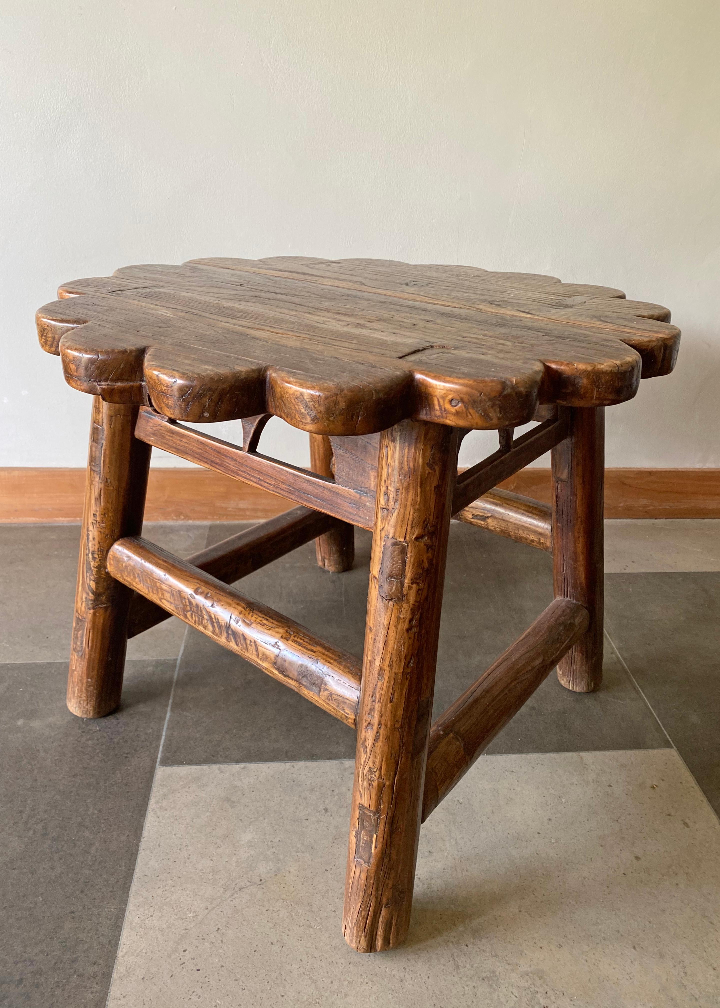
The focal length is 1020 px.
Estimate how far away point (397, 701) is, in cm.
89.4
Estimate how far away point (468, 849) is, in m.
1.077
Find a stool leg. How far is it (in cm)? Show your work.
Position in the image: (399, 678)
Endpoints: (371, 949), (420, 424)
Apparent size = sqrt((420 - 371)^2 + (949 - 424)^2) = 527 px
Real size: about 46.0 cm
Depth = focal length * real size / apparent size = 1020 * 46.0 / 527 = 89.0 cm
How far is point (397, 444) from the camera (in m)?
0.842
